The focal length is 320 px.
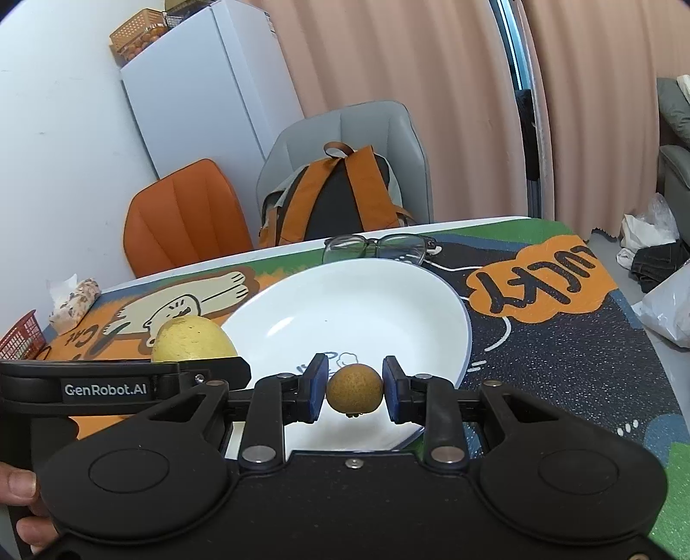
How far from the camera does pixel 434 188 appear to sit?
1416 millimetres

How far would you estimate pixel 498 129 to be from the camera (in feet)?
3.931

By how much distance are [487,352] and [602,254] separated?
5.247 ft

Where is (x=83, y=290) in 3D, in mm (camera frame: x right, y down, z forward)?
(-620, 14, 541)

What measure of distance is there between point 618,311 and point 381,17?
1405mm

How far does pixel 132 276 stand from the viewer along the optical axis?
96.5cm

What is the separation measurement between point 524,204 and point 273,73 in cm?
126.8

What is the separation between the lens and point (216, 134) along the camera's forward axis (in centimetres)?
96.1

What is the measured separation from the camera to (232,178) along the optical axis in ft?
3.432

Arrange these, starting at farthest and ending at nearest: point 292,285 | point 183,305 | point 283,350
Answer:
point 183,305
point 292,285
point 283,350

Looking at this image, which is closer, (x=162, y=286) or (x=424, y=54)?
(x=162, y=286)

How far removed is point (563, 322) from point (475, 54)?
1.339 meters

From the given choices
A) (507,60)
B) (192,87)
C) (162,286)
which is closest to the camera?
(162,286)

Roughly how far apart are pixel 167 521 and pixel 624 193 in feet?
6.241

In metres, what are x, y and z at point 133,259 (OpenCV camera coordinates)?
(-0.782, -0.088, 0.945)

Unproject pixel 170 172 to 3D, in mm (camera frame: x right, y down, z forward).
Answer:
(-718, -436, 1056)

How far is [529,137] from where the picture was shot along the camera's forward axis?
1.248 meters

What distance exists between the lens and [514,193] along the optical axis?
1351 mm

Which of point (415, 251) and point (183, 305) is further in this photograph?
point (183, 305)

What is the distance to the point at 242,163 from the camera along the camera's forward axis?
1015 millimetres

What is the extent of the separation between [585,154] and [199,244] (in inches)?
66.89

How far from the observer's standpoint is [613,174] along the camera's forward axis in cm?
114.1

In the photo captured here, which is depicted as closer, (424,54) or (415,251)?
(415,251)
